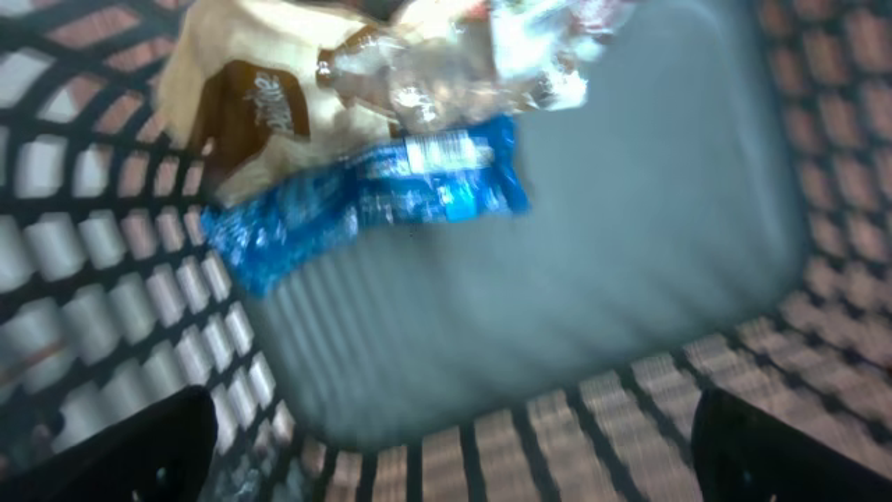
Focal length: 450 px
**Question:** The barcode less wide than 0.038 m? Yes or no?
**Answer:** Yes

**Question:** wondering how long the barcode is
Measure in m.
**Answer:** close to 0.041 m

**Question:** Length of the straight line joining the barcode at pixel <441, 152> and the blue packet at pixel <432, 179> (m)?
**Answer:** Around 0.017 m, point to point.

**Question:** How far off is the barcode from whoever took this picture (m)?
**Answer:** That's 0.268 m.

